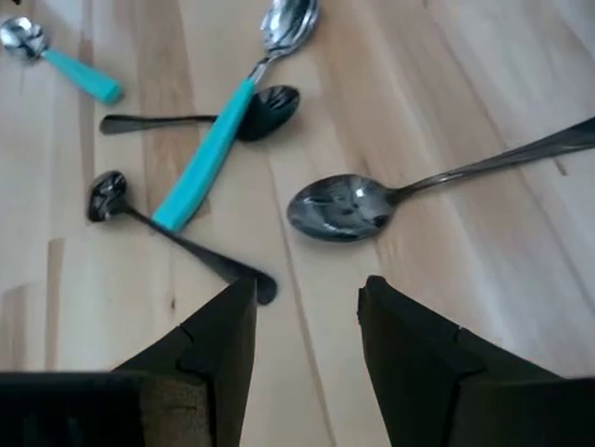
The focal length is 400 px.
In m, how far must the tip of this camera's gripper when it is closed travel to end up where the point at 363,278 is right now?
0.10

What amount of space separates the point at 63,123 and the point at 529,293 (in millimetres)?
349

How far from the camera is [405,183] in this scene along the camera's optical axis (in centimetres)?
21.7

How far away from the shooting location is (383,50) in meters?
0.25

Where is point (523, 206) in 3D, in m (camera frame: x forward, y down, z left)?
(0.195, -0.008, -0.106)

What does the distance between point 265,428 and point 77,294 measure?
0.15m

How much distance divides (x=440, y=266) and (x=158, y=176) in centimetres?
18.8

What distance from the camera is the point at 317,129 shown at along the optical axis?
245mm

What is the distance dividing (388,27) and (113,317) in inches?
9.81

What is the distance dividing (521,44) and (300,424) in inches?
8.98

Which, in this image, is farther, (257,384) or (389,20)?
(389,20)

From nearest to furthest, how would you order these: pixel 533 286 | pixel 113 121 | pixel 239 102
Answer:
1. pixel 533 286
2. pixel 239 102
3. pixel 113 121

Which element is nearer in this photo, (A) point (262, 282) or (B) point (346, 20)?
(A) point (262, 282)

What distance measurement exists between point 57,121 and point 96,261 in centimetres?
14.7

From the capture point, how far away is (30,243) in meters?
0.29

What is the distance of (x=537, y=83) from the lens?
214 millimetres

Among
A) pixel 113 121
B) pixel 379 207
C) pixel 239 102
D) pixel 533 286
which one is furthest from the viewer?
pixel 113 121

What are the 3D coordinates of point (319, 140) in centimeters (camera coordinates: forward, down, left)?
(24.2, -4.9, -1.2)

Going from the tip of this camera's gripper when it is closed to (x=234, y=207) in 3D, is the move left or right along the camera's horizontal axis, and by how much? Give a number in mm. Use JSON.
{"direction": "left", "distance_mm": 41}

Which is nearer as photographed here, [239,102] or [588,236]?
[588,236]

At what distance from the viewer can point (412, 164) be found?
219 millimetres

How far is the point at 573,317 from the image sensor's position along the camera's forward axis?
6.87 inches

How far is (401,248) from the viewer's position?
205 millimetres

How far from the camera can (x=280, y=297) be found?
21.5 centimetres

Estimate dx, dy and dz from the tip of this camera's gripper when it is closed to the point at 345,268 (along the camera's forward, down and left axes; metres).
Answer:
(0.101, 0.004, -0.022)

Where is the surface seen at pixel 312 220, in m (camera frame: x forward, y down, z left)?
(0.206, -0.002, -0.007)

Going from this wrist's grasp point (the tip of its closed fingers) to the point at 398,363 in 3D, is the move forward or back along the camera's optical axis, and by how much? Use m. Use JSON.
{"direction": "back", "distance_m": 0.029}
